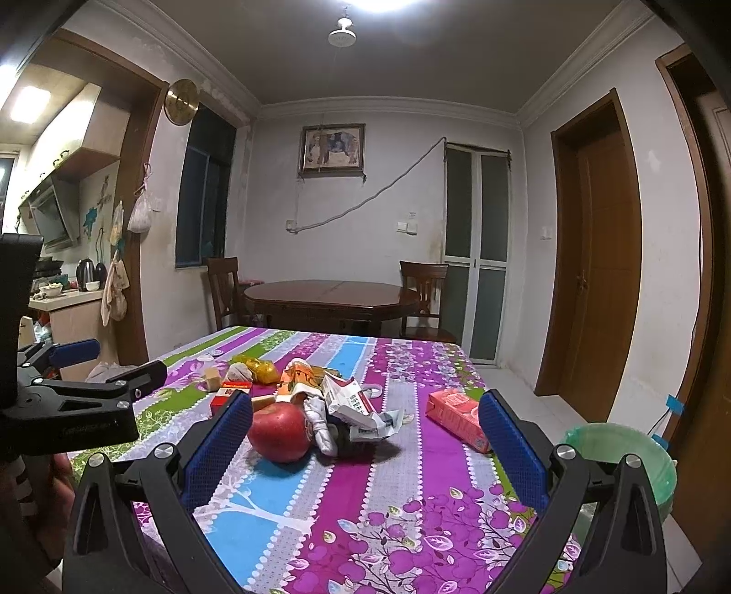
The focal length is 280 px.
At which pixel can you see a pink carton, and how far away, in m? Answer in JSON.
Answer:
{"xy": [459, 420], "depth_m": 0.354}

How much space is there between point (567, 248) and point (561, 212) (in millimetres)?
280

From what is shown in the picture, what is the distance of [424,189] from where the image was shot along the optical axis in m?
2.30

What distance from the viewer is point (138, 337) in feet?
4.16

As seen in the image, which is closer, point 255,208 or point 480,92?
point 480,92

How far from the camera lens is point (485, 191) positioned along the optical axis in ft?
7.56

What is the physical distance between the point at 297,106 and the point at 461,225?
6.603 ft

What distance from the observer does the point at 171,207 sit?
1443mm

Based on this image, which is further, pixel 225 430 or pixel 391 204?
pixel 391 204

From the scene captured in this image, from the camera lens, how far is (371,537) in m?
0.19

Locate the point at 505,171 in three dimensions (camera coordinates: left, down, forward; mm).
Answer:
(-1359, -1360, 2231)

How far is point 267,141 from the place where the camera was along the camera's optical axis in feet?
7.56

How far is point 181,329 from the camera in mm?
1697

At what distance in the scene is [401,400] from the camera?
0.47 m

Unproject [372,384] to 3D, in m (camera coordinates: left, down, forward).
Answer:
(-0.015, 0.141, 0.534)

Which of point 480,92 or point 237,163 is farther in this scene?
point 237,163

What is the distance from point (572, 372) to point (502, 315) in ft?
3.00

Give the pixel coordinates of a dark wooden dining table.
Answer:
(331, 294)

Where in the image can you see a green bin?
(609, 440)

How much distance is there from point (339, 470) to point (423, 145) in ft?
8.68
